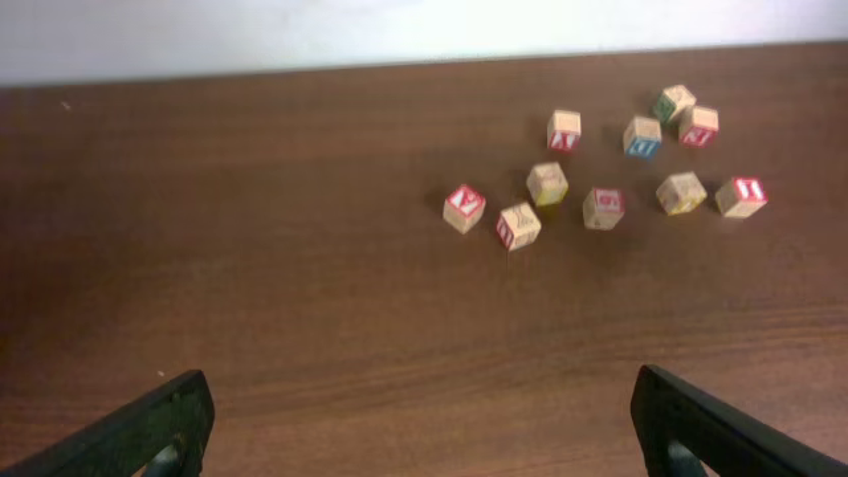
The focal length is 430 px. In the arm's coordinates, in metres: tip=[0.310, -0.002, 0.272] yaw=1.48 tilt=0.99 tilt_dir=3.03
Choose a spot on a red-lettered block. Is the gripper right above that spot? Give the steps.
Red-lettered block: pixel (464, 203)
Where the gripper would land: (410, 465)
Offset right in the picture ~ 0.047 m
Offset up in the picture ~ 0.229 m
Picture right, in the arm's axes = (cos(yaw), sin(yaw)) = (cos(1.48), sin(1.48)) = (0.091, 0.996)
Picture up, in the arm's axes = (-sin(yaw), cos(yaw)) = (-0.996, 0.091)
Move = offset right * picture right + offset up * picture up = 0.047 * (0.091, 0.996) + 0.229 * (-0.996, 0.091) = (-0.224, 0.068) m
New position = tip + move = (0.310, -0.002) + (-0.224, 0.068) = (0.086, 0.066) m
Distance to move = sqrt((-0.224)**2 + 0.068**2) = 0.234 m
Lined up (within 0.02 m)? 0.234 >= 0.02, so no
